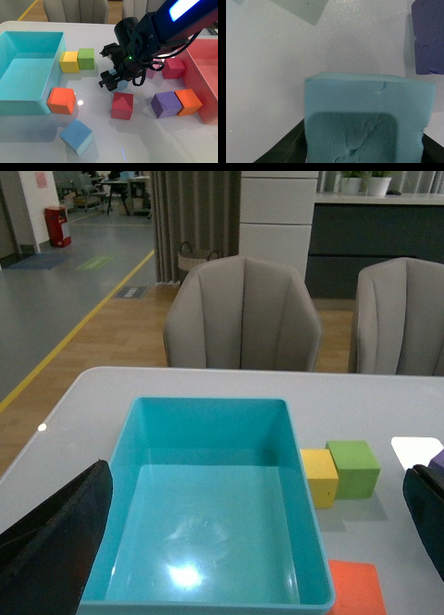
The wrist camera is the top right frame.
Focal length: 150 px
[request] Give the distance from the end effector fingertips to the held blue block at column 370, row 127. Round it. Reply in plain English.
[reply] approx 4 cm
